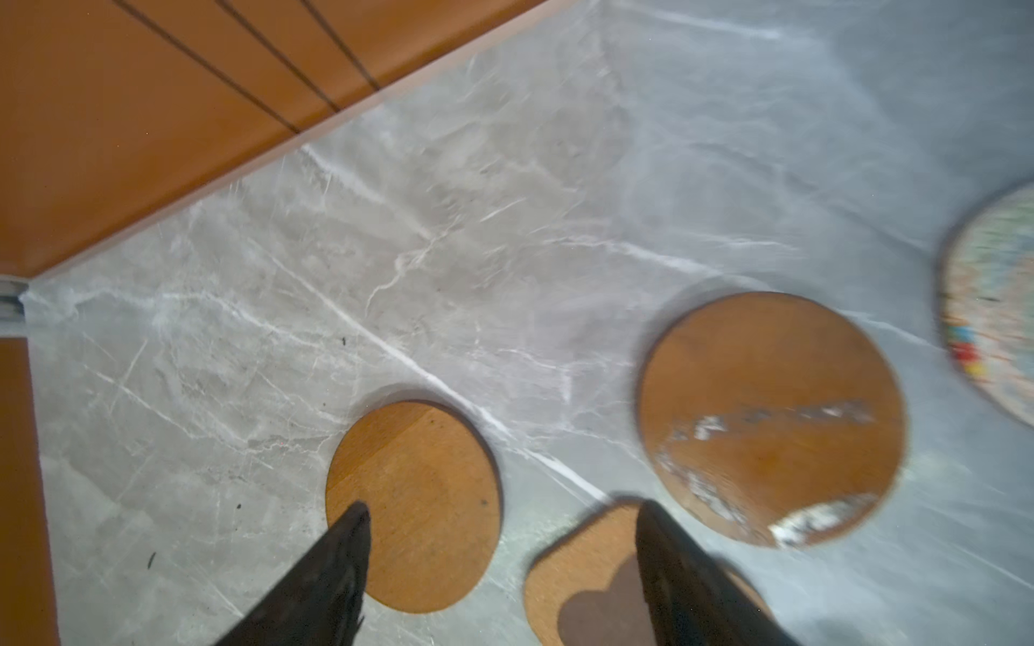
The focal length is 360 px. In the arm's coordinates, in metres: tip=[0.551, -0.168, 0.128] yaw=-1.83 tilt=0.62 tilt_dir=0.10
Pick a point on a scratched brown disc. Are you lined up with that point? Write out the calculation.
Scratched brown disc: pixel (773, 409)
Spot straight below the gripper: (549, 437)
Offset right in the image ≈ 0.106 m
Offset up in the image ≈ 0.019 m
Image right, in the arm's axes = (cos(yaw), sin(yaw)) = (cos(-1.83), sin(-1.83)) = (-0.256, -0.967)
Image up, in the arm's axes = (-sin(yaw), cos(yaw)) = (0.967, -0.256)
Move = offset right * image right + offset up * image up = 0.106 * (-0.256, -0.967) + 0.019 * (0.967, -0.256) = (-0.009, -0.107) m
Target = tip + move = (0.551, -0.168) + (-0.009, -0.107) = (0.542, -0.275) m
Length of the move = sqrt((-0.009)^2 + (-0.107)^2) = 0.107 m
Lined up (within 0.02 m)? 0.107 >= 0.02, so no
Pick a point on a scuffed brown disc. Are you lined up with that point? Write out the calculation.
Scuffed brown disc: pixel (411, 463)
Spot straight below the gripper: (549, 437)
Offset right in the image ≈ -0.079 m
Offset up in the image ≈ -0.015 m
Image right, in the arm's axes = (cos(yaw), sin(yaw)) = (cos(-1.83), sin(-1.83)) = (-0.256, -0.967)
Image up, in the arm's axes = (-sin(yaw), cos(yaw)) = (0.967, -0.256)
Move = offset right * image right + offset up * image up = -0.079 * (-0.256, -0.967) + (-0.015) * (0.967, -0.256) = (0.006, 0.080) m
Target = tip + move = (0.551, -0.168) + (0.006, 0.080) = (0.557, -0.088) m
Length of the move = sqrt(0.006^2 + 0.080^2) = 0.080 m
Lined up (within 0.02 m)? 0.080 >= 0.02, so no
